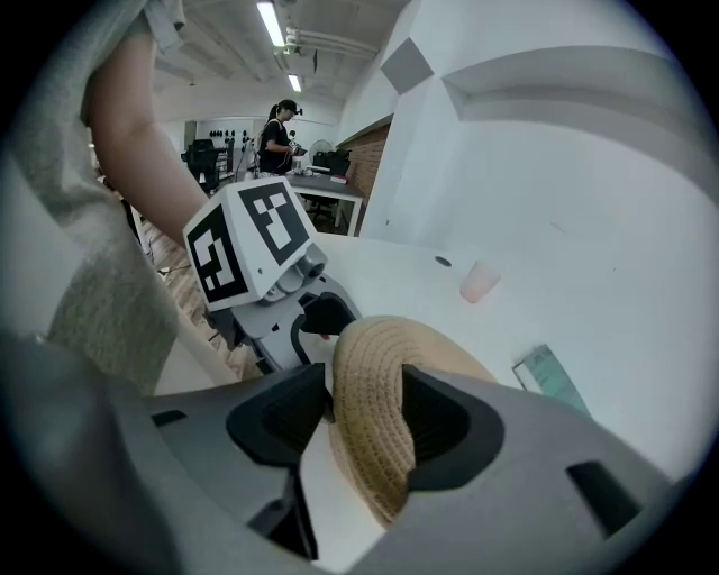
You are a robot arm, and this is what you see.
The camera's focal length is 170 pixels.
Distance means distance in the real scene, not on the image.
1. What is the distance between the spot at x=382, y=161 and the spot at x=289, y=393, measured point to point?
approx. 117.5 centimeters
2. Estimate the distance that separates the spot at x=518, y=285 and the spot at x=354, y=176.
approx. 263.8 centimeters
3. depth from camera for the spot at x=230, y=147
approx. 318.0 centimeters
